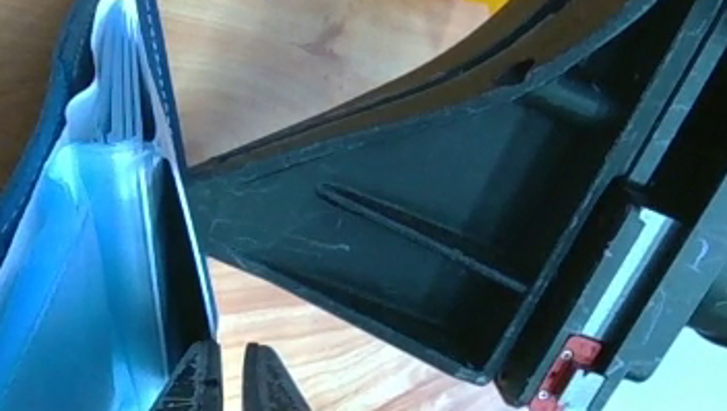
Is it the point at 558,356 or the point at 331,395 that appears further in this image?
the point at 331,395

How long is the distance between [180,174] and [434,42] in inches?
6.62

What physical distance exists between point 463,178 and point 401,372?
0.20m

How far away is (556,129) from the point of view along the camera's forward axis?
0.621ft

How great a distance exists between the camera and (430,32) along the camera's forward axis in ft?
1.08

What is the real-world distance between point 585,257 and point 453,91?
0.138 feet

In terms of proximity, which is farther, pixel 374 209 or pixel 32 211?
pixel 374 209

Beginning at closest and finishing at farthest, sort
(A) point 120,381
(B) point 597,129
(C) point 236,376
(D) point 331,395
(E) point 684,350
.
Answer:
(A) point 120,381 → (B) point 597,129 → (C) point 236,376 → (D) point 331,395 → (E) point 684,350

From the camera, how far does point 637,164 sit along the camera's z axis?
0.18 meters

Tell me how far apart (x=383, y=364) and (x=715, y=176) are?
203 millimetres

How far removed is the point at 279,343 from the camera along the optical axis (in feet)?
0.91

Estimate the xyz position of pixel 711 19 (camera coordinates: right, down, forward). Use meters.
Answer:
(0.063, -0.034, 0.175)

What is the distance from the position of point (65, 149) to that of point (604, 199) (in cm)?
10.4

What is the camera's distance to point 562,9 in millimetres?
191

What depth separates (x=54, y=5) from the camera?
165 millimetres

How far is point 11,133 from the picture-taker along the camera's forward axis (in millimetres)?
161

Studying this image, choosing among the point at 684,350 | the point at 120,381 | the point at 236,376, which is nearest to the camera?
the point at 120,381

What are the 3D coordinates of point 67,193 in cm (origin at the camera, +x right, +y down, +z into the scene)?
(-5.1, -0.2, 14.9)

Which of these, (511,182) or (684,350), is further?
(684,350)

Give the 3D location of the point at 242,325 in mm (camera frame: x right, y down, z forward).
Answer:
(-35, 34, 253)

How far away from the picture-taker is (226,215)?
0.19m

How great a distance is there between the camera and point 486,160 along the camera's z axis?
19.2 centimetres

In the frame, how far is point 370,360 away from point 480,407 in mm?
178
